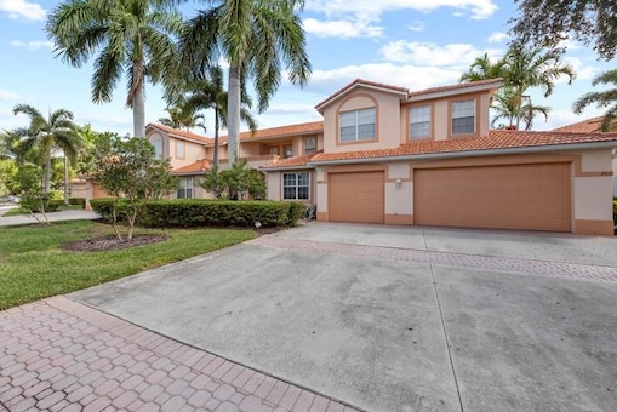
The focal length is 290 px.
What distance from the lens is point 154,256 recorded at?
6575 mm

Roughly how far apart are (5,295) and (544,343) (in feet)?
23.8

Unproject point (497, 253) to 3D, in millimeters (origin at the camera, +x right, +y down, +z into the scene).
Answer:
(4502, 1129, 7195)

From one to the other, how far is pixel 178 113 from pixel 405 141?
2191 cm

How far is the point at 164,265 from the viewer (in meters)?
6.02

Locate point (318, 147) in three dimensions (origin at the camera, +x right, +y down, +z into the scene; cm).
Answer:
(58, -407, 1957)

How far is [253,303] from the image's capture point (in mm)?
4191

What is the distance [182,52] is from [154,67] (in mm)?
1920

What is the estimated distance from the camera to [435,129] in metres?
12.8

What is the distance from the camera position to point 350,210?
43.9 ft

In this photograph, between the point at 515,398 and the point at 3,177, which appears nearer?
the point at 515,398

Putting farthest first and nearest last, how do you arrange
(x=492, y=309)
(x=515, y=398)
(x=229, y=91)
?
(x=229, y=91) → (x=492, y=309) → (x=515, y=398)

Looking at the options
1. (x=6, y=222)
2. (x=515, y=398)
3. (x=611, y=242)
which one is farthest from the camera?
(x=6, y=222)

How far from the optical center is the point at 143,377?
255 cm

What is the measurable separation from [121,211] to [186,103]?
8.72 metres

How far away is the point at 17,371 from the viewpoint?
258 centimetres

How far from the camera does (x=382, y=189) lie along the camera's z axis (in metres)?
12.7

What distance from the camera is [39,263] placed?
19.5ft

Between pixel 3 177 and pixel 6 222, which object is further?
pixel 3 177

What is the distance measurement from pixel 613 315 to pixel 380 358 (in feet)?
11.1

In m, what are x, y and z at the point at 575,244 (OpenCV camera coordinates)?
(7.26, 1.02, 8.34)

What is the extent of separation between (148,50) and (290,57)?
6642 millimetres

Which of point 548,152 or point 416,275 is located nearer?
point 416,275
